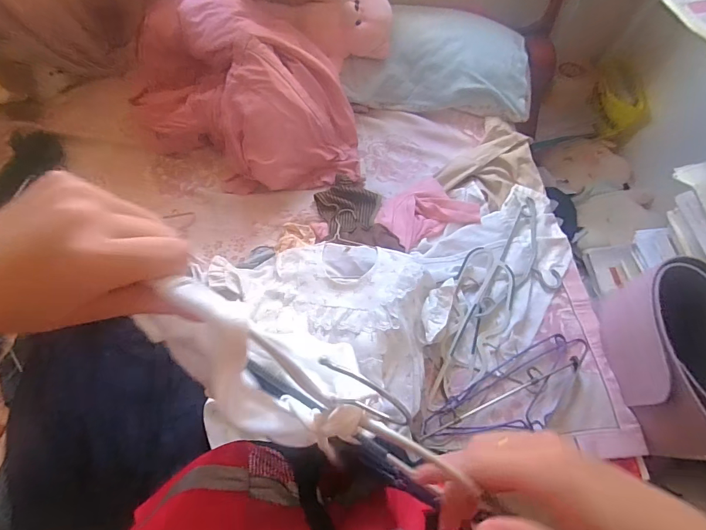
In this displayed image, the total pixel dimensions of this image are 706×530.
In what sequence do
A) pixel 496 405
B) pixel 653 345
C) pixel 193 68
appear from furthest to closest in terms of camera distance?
1. pixel 193 68
2. pixel 496 405
3. pixel 653 345

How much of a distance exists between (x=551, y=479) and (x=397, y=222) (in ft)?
2.812

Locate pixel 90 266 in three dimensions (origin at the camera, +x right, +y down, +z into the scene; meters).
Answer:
(-0.123, 0.000, 0.180)

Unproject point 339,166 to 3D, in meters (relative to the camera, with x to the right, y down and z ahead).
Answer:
(-0.040, -0.294, 1.137)

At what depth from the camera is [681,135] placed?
126.4 cm

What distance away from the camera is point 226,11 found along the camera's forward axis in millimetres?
985

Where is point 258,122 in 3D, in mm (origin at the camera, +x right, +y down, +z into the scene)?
(-248, -375, 996)

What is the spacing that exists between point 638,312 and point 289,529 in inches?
31.89

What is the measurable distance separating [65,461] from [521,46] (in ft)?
5.275

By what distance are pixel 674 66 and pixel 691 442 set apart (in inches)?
43.61

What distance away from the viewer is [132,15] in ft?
3.792

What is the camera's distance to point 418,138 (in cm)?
118.9

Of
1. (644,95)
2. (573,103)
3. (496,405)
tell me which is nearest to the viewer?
(496,405)

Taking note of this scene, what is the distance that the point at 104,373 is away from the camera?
872 millimetres

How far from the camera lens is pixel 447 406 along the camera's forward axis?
3.022 ft

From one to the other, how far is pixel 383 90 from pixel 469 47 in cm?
27.7

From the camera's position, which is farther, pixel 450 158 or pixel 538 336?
pixel 450 158

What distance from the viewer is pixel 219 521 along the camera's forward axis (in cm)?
36.0

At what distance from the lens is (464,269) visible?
3.340ft

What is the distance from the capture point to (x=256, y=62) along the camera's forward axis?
3.189 ft

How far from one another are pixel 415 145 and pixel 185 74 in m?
0.707

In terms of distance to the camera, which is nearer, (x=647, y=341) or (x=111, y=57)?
(x=647, y=341)

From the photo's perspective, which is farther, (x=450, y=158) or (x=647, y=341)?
(x=450, y=158)
